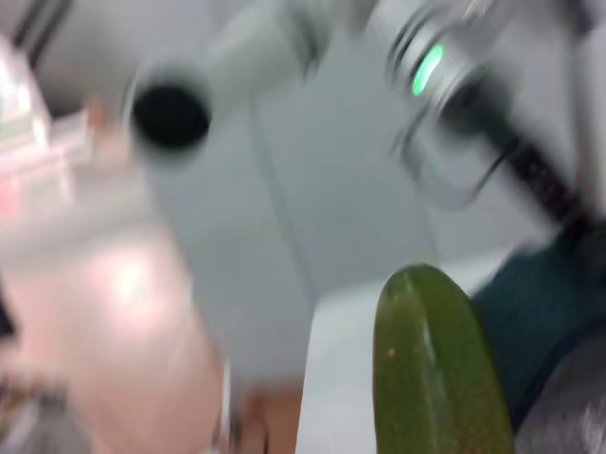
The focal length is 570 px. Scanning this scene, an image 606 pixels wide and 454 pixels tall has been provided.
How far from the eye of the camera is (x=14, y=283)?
1.997 meters

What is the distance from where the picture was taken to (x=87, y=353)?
1.954 m

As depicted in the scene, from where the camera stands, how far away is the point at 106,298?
1.943 m

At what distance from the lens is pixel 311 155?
1019 millimetres

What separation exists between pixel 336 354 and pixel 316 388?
4.8 centimetres

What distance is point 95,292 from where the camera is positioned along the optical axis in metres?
1.952

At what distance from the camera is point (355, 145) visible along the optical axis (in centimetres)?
98.4

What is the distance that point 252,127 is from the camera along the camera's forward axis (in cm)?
101.8

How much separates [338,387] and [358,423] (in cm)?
5.7

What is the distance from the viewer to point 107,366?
192.7 cm

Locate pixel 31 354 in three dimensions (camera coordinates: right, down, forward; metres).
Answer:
(-0.960, 0.434, 2.001)

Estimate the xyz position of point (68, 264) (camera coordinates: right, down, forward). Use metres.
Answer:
(-0.818, 0.121, 1.962)

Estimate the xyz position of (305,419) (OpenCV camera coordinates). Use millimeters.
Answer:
(-4, 185, 559)

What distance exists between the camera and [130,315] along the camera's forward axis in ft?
6.293

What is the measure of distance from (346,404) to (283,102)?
1.901 feet
